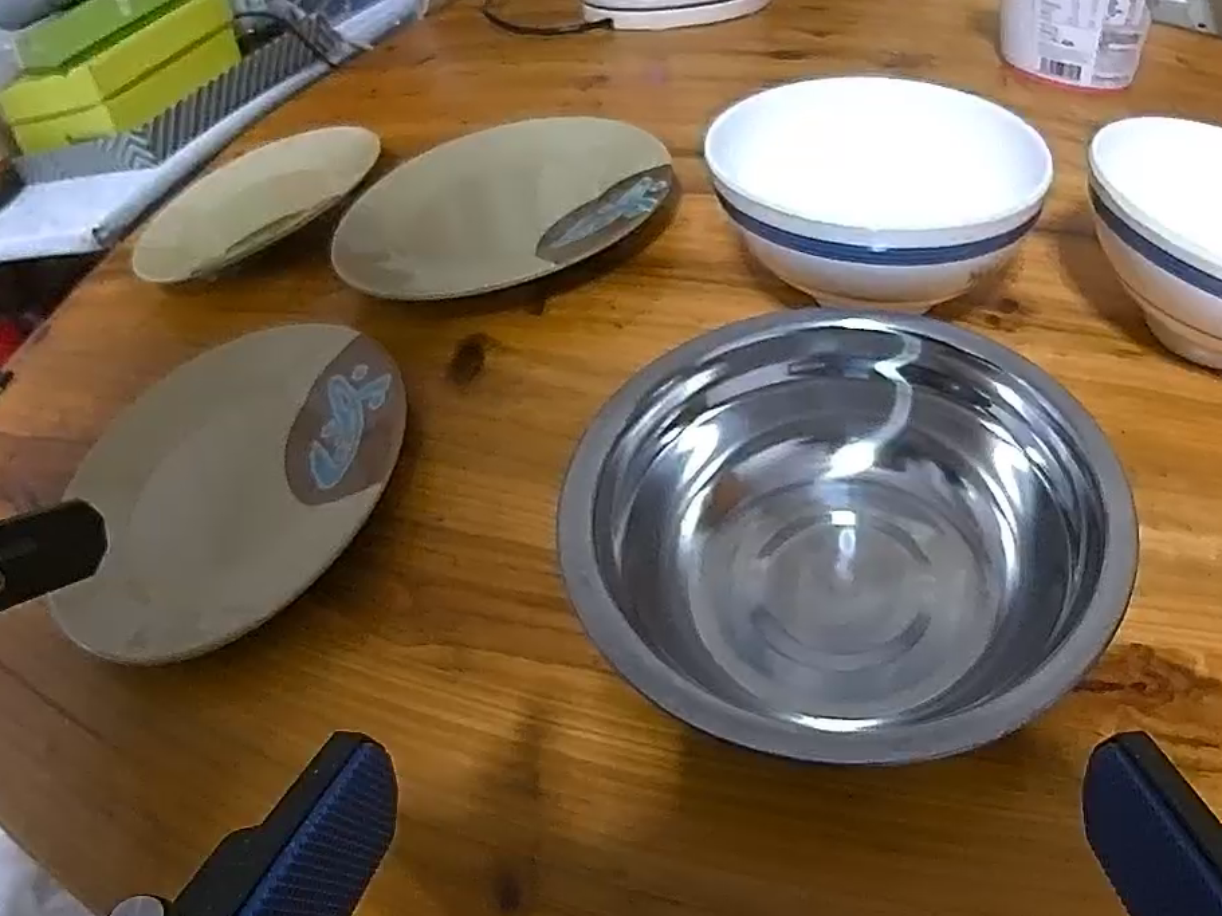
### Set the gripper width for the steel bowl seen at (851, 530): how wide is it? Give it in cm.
Approximately 12.7 cm.

